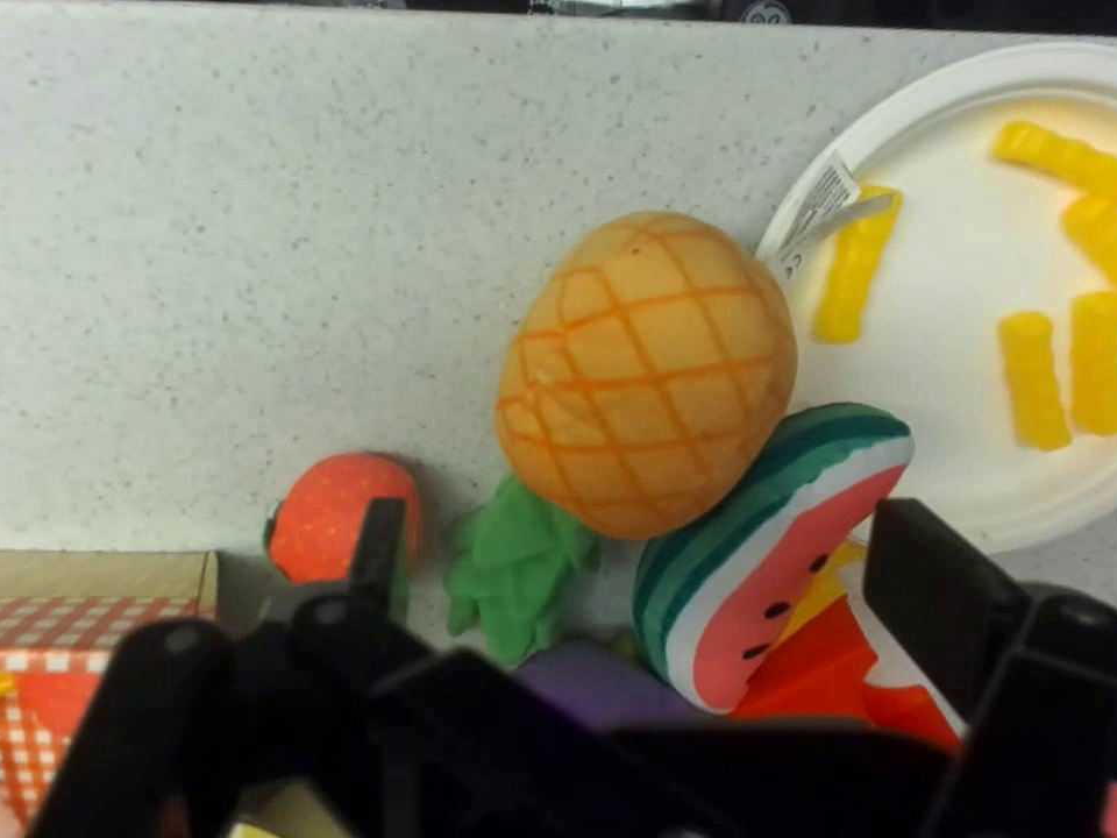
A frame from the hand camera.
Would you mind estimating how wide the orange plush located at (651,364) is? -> 7.6 cm
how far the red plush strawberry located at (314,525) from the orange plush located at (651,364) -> 12.6 cm
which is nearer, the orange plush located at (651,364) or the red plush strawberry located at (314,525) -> the orange plush
